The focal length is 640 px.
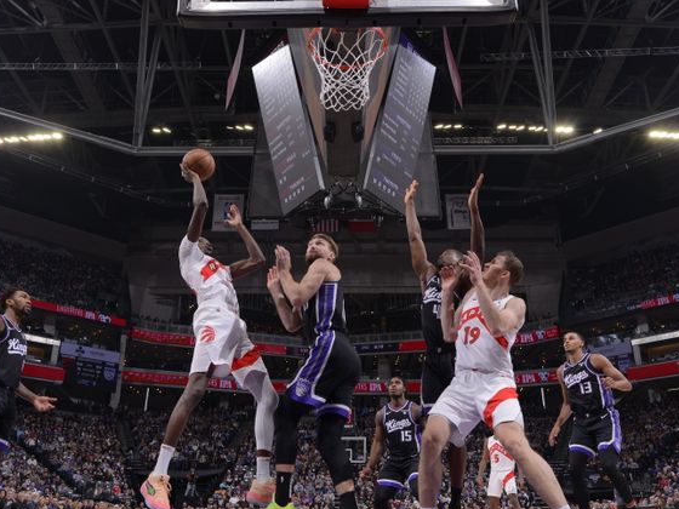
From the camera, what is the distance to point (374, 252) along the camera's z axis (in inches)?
1307

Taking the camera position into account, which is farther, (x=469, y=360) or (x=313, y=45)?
(x=313, y=45)

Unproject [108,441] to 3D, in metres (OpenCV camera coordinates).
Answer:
(-9.95, 8.07, 27.05)

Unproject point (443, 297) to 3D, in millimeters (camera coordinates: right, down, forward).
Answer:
(774, 323, 4745)

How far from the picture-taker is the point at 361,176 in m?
12.1

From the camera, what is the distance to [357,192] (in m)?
12.6

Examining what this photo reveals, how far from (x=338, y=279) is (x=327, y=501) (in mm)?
17689

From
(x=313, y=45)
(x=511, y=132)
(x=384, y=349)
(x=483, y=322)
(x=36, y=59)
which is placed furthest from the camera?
(x=384, y=349)

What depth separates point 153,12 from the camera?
19284mm

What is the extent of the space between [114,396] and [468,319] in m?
28.6

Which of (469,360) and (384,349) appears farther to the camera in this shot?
(384,349)

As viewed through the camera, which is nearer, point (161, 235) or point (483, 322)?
point (483, 322)

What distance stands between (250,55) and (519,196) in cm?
1997

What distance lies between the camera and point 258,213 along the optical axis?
13.9 m

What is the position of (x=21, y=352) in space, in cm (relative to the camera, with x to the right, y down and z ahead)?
(-274, 84, 542)

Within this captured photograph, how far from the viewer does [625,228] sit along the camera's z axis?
32.8 m

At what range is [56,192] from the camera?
31.7 meters

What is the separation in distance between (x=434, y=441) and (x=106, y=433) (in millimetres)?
26783

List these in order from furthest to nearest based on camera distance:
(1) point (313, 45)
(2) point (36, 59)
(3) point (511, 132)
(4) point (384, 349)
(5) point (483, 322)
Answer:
(4) point (384, 349) > (3) point (511, 132) > (2) point (36, 59) > (1) point (313, 45) > (5) point (483, 322)

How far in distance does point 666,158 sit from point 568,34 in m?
10.4

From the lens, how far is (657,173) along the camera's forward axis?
99.3 feet

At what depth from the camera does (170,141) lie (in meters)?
28.2

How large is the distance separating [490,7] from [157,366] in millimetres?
33613
